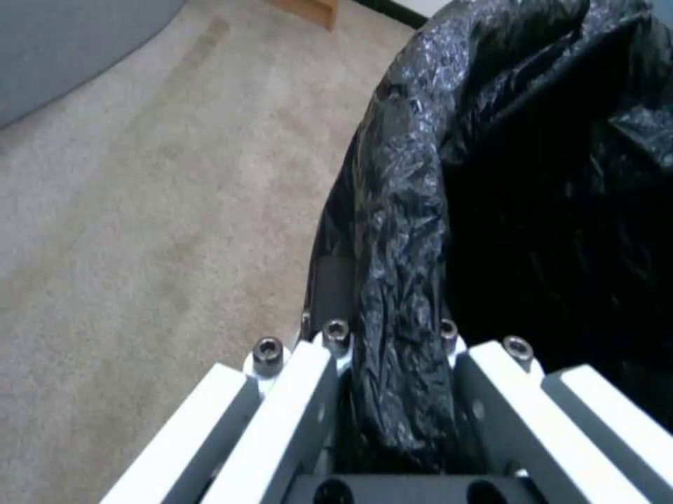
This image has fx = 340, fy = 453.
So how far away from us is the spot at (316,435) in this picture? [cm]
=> 8.4
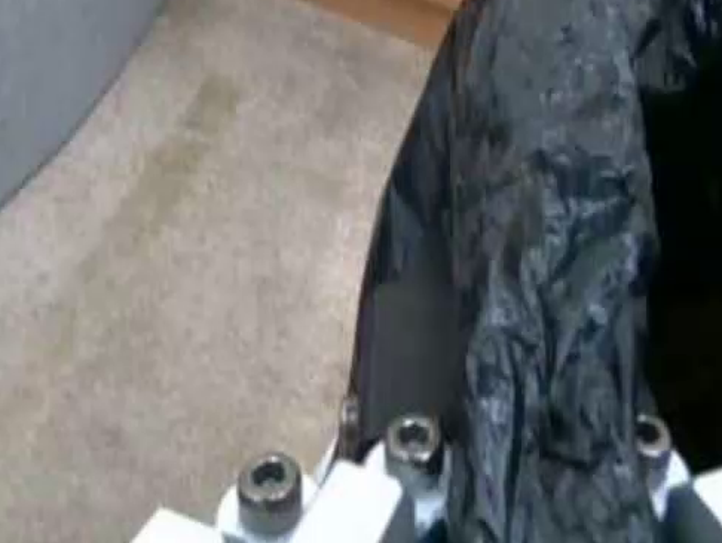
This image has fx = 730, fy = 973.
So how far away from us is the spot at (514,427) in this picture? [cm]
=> 9.1
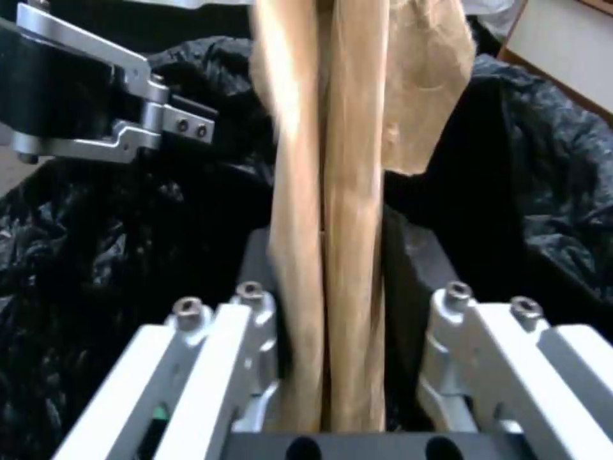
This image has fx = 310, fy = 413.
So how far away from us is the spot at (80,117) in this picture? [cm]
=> 13.5
